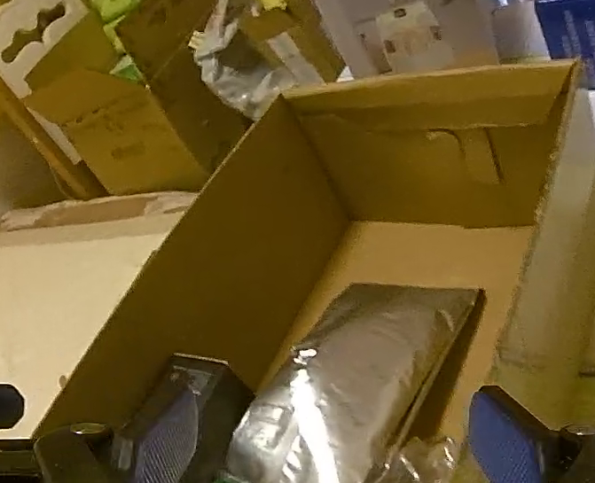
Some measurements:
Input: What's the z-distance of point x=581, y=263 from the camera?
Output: 32.5 centimeters.
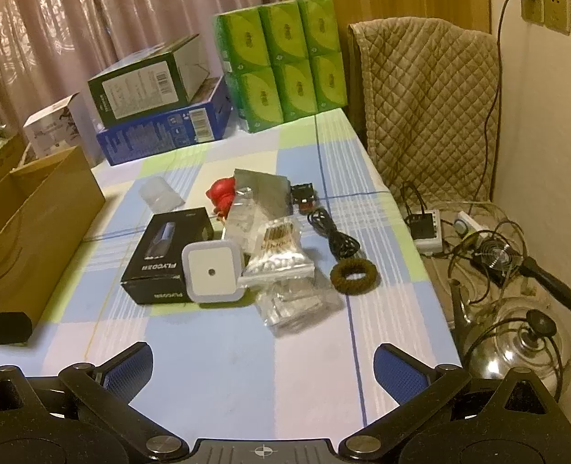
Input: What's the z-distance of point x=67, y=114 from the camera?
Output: 64.2 centimeters.
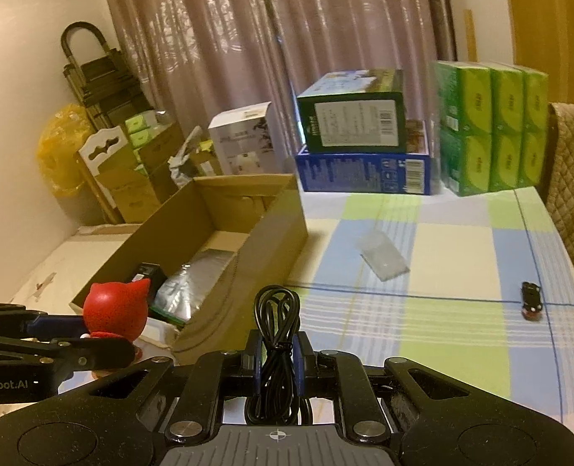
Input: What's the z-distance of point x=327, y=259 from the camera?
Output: 51.3 centimeters.
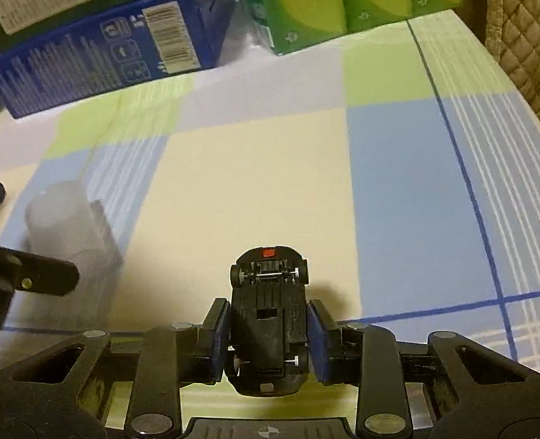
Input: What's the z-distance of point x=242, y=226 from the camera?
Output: 24.7 centimeters.
